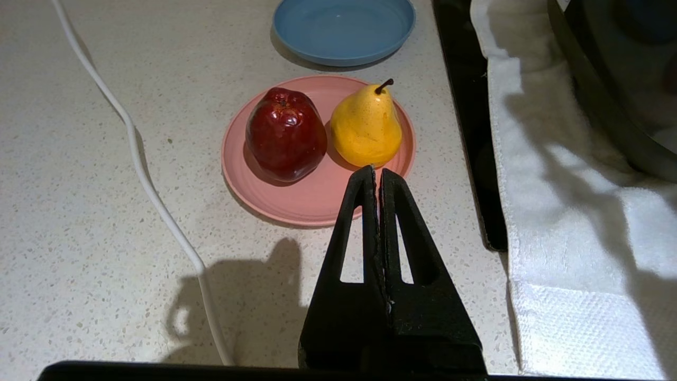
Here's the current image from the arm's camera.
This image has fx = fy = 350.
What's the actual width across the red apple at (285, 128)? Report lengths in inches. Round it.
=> Best guess: 3 in.
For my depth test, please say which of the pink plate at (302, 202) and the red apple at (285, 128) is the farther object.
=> The pink plate is more distant.
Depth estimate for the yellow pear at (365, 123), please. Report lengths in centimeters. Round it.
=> Somewhere near 31 cm.
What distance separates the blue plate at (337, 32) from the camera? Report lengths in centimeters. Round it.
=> Its depth is about 50 cm.
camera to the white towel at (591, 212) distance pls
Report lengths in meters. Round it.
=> 0.33 m from the camera.
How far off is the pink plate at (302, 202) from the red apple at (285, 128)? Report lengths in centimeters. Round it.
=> Roughly 8 cm in a straight line.
